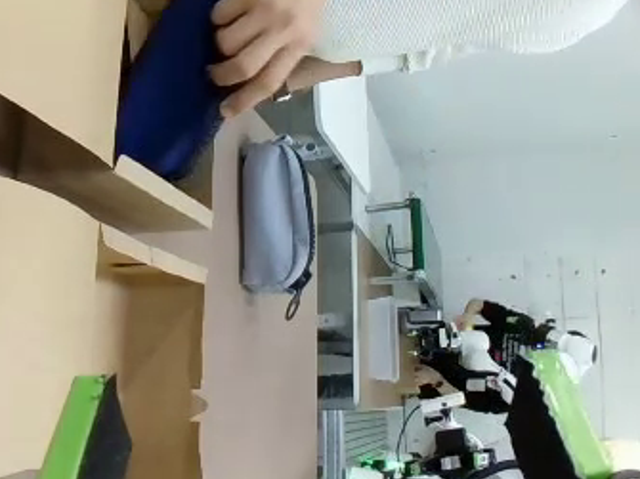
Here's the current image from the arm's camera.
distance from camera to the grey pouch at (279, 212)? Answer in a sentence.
That's 0.95 meters.

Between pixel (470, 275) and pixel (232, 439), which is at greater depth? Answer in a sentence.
Pixel (470, 275), it's more distant.

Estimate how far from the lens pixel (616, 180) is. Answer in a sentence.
The camera is 3.86 meters from pixel (616, 180).

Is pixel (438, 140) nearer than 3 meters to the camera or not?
no

